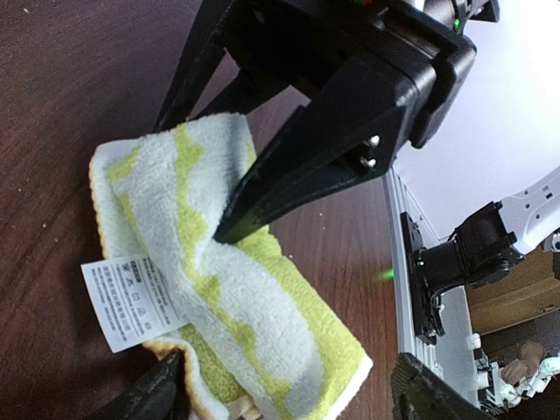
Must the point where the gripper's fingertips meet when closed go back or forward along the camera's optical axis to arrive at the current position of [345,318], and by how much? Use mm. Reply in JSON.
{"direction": "forward", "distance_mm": 115}

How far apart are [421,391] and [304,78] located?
132mm

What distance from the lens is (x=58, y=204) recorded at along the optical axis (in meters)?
0.086

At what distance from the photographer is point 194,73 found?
9.8cm

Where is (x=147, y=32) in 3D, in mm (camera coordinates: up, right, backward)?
(122, -92, -152)

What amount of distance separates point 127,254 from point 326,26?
0.331 ft

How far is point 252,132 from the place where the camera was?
0.204 m

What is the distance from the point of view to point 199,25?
93mm

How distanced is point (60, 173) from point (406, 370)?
0.143m

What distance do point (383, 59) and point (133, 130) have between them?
11.5 centimetres

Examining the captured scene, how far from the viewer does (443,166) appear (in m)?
0.550

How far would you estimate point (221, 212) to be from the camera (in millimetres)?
96

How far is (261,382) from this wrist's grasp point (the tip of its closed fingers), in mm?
11

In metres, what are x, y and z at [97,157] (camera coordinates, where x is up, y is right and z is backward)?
(0.023, -0.070, -0.092)

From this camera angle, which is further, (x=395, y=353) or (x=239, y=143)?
(x=395, y=353)

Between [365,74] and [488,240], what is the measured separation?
31.8cm

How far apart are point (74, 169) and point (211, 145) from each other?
0.196 feet

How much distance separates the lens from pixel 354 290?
0.234 meters

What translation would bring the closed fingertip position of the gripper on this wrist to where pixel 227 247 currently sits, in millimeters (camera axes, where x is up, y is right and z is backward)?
(43, -23, -11)

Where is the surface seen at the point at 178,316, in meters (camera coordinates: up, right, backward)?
(-0.035, -0.039, -0.097)

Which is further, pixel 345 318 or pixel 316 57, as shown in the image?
pixel 345 318

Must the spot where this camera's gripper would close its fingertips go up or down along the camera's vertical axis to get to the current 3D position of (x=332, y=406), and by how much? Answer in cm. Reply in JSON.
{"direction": "down", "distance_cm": 1.8}

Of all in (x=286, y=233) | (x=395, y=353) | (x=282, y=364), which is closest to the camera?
(x=282, y=364)

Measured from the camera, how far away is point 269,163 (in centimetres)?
8.8

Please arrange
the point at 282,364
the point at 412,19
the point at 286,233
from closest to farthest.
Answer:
the point at 412,19 → the point at 282,364 → the point at 286,233

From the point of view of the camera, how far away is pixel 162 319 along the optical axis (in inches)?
3.66

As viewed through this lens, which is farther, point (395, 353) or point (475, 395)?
point (475, 395)
